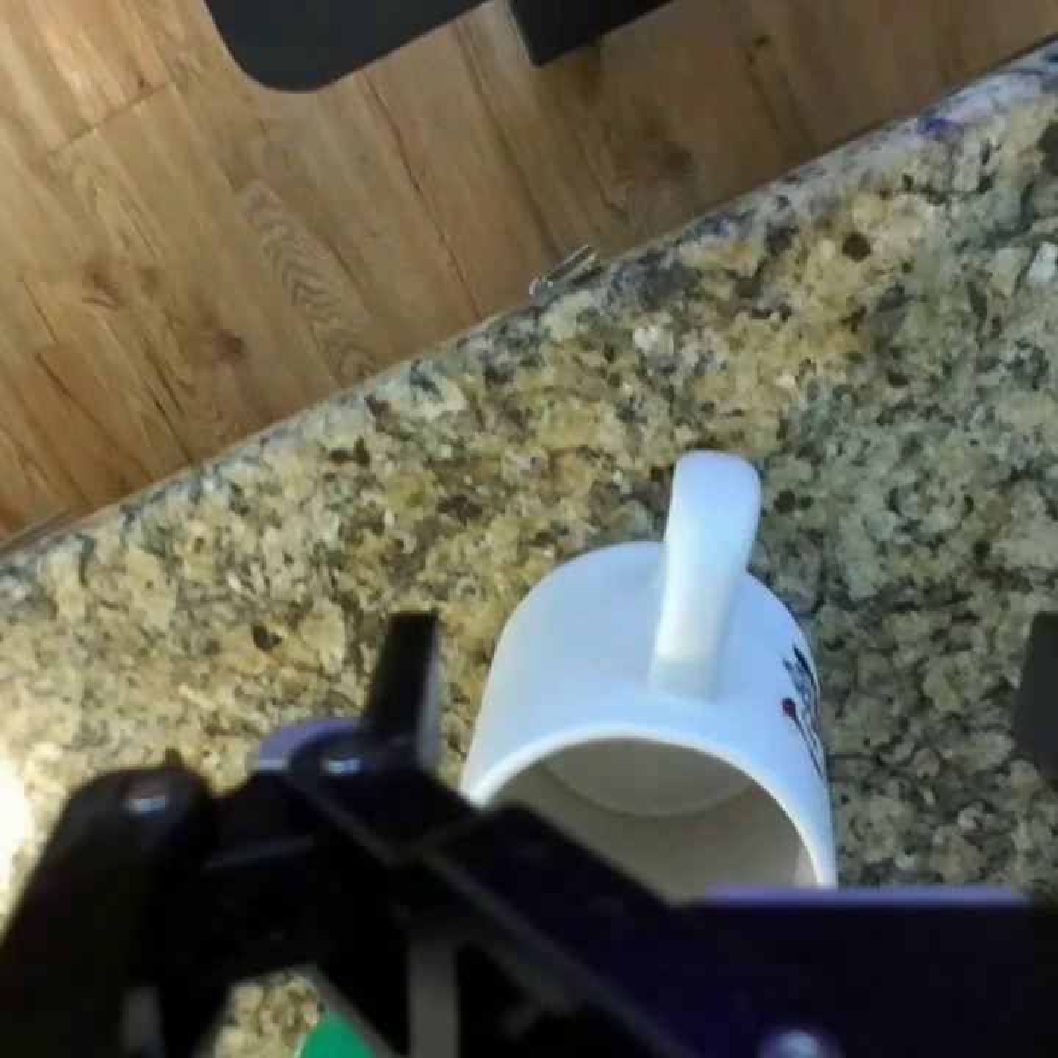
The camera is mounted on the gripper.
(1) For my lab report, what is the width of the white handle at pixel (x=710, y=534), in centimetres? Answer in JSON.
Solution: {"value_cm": 1.7}
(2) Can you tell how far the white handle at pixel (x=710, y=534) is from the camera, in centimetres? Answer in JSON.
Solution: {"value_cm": 23.2}
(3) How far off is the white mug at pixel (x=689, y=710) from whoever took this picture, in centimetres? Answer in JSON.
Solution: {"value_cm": 23.1}
